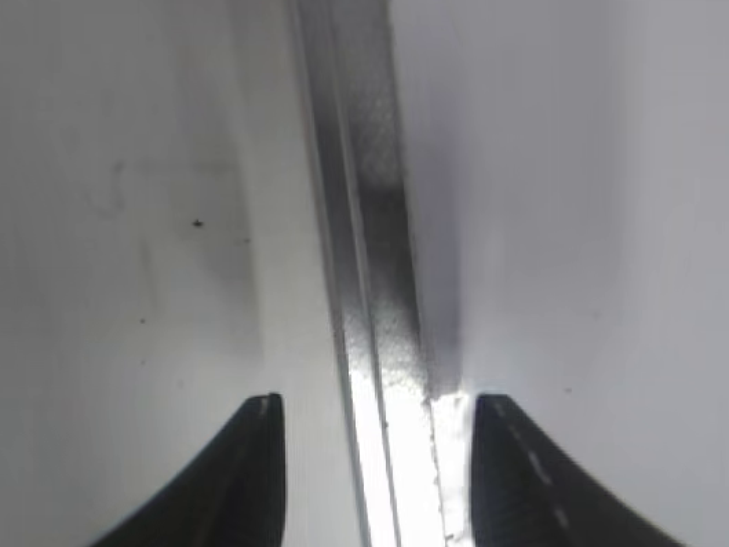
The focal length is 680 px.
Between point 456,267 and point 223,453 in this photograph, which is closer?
point 223,453

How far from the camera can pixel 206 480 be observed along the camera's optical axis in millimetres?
90

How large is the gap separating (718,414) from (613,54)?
0.083 meters

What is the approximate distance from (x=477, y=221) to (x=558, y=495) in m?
0.065

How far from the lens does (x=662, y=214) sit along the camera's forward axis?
0.463 ft

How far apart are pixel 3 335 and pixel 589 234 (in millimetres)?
124

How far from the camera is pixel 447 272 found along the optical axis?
0.140m

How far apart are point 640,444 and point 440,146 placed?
3.22 inches

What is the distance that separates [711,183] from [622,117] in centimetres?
2.4

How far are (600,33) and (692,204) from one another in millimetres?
40

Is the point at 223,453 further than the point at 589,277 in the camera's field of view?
No

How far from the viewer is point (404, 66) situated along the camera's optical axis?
129 millimetres

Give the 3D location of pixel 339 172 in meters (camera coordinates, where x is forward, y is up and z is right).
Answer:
(0.131, 0.019, -0.005)

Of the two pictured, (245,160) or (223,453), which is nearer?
(223,453)

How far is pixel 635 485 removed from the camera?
157 millimetres

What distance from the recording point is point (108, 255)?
0.138m

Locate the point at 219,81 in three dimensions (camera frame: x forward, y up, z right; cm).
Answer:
(13.0, 3.7, -2.8)

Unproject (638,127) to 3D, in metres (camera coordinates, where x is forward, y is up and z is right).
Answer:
(0.136, 0.029, 0.054)

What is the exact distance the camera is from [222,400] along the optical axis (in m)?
0.150

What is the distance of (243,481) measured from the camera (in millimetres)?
90

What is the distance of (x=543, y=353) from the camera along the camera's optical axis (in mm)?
147
